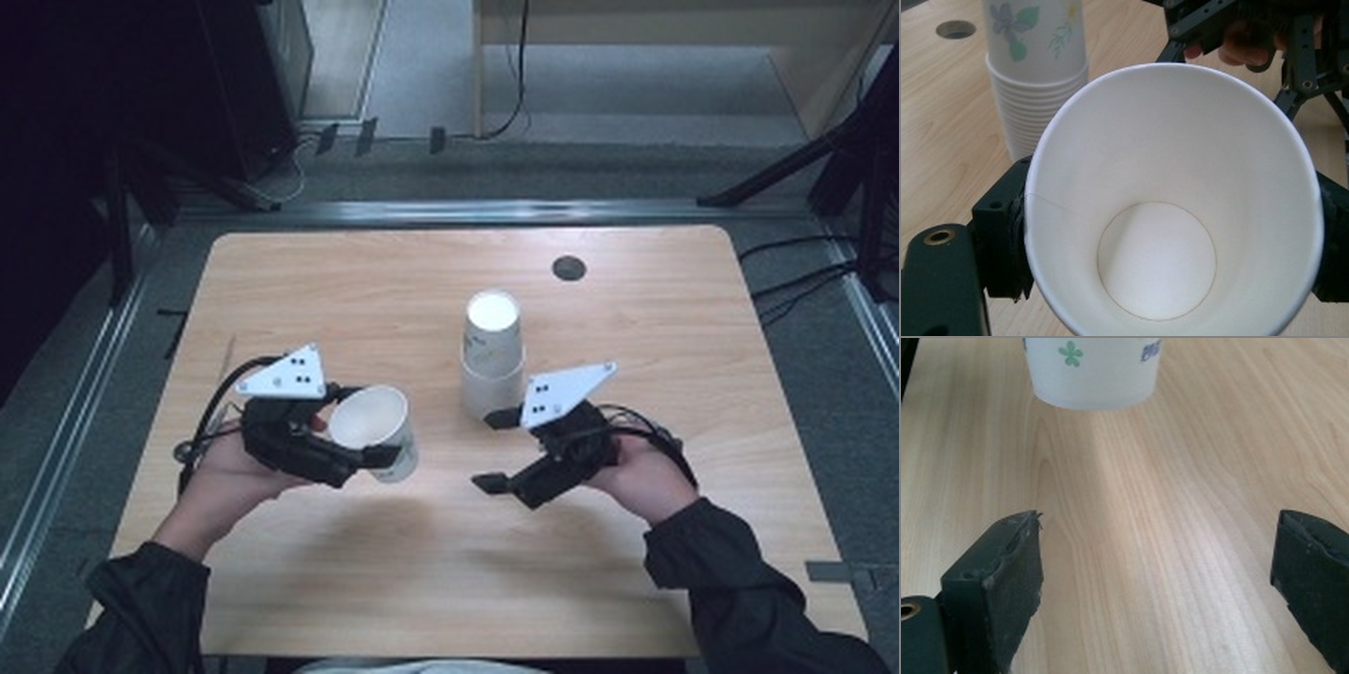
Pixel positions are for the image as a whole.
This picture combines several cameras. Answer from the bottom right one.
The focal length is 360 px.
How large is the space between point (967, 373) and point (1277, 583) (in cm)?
35.3

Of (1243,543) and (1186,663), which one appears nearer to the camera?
(1186,663)

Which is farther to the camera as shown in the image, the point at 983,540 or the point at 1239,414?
the point at 1239,414

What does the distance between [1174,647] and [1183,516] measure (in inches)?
3.33

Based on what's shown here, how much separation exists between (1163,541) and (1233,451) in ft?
0.315

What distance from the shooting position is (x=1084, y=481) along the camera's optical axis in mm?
256

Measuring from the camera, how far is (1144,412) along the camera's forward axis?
299mm

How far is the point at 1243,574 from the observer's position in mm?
205

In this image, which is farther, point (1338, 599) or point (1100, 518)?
point (1100, 518)

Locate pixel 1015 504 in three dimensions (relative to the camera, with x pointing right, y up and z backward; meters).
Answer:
(-0.076, 0.001, -0.247)

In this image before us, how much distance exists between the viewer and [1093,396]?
0.445 feet

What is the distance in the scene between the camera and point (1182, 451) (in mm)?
269

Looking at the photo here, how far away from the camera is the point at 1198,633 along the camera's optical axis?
186mm

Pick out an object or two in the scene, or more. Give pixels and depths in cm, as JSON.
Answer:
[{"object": "held cup", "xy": [1093, 359], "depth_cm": 12.6}]

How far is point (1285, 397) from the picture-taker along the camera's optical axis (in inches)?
11.90

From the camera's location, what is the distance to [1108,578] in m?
0.209

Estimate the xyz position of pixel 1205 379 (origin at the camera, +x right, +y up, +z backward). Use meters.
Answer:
(0.073, 0.114, -0.323)

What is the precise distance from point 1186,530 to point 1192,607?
0.168ft
